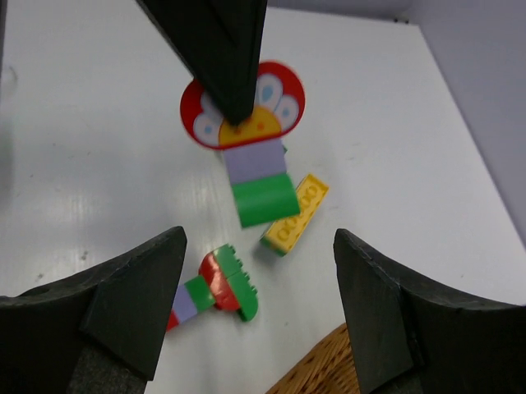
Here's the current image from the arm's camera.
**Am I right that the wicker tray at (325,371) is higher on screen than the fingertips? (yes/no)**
No.

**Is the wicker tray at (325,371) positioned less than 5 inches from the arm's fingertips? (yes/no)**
no

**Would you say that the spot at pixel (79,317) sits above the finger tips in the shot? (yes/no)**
No.

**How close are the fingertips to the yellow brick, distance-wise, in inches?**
7.9 inches, roughly.

